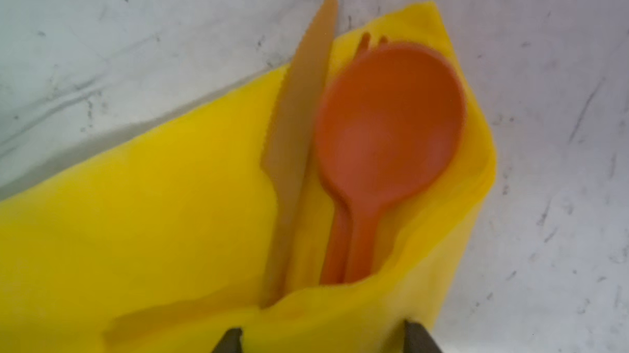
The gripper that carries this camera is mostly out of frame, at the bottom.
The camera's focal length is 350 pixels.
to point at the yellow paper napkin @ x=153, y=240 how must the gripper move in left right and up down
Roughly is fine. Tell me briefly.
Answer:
Move 0.05 metres to the left and 0.01 metres up.
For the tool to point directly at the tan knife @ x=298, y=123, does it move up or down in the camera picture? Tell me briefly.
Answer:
The gripper should go up.
